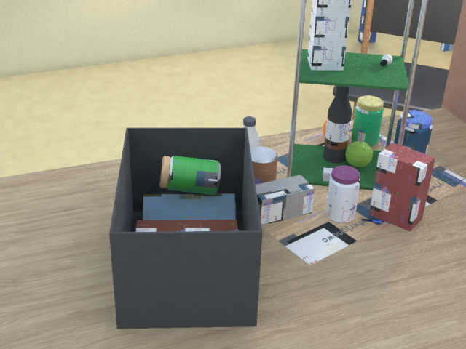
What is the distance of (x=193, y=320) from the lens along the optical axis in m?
1.306

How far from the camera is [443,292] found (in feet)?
4.657

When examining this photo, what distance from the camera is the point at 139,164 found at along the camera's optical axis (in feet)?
5.115

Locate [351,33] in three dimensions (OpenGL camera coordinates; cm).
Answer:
(76.2, 91.2, -454.3)

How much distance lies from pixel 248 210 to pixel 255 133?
0.294m

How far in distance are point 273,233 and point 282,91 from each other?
227.3 cm

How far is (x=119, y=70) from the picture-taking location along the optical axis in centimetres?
393.4

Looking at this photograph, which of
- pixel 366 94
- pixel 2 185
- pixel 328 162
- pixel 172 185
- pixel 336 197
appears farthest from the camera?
pixel 366 94

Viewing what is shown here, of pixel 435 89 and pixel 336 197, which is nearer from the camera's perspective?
pixel 336 197

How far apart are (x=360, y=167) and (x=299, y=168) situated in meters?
0.159

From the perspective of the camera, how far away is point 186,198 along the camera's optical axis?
1513 mm

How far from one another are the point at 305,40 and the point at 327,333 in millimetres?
3311

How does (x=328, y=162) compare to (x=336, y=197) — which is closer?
(x=336, y=197)

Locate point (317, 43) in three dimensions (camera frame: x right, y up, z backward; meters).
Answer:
(0.195, 0.302, -1.621)

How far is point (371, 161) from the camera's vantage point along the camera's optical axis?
6.046 feet

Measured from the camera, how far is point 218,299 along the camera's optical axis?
4.206 ft

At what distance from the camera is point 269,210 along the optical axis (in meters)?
1.583
